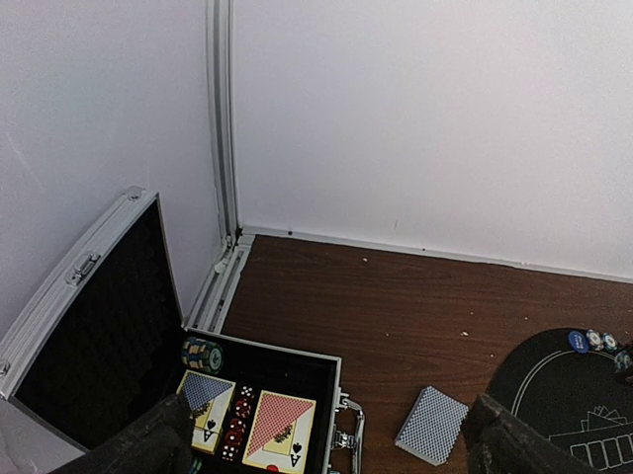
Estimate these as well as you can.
Find the real distance, not the image one, between point (x=117, y=222) and point (x=257, y=210). A rough figure will do.
distance from point (x=117, y=222) to point (x=257, y=210) is roughly 402 millimetres

What's the camera depth reading for point (x=517, y=187)? A rough figure will do.
The camera is separated from point (x=517, y=187) by 528 millimetres.

How far is point (x=117, y=222) from me, looking through this camera? A rough figure will do.
The distance from the camera to point (x=117, y=222) comes out to 225 millimetres.

Point (x=204, y=348) from point (x=422, y=195), distance? A rough figure will do.
Straight-line distance, point (x=204, y=348) to point (x=422, y=195): 428 millimetres.

Length of the straight line joining point (x=517, y=187) and point (x=38, y=232)? A rough figure will do.
The direct distance between point (x=517, y=187) and point (x=38, y=232) works out to 664 millimetres.

What's the range from the camera to point (x=38, y=232)? A rough figure will do.
By my estimate, point (x=38, y=232) is 180 millimetres from the camera.

I want to know how far point (x=422, y=195) is from the camera. A rough figure will do.
Relative to the camera, point (x=422, y=195) sits at a depth of 564 millimetres.

Is point (x=204, y=348) nearer the camera than point (x=257, y=210) is?
Yes.

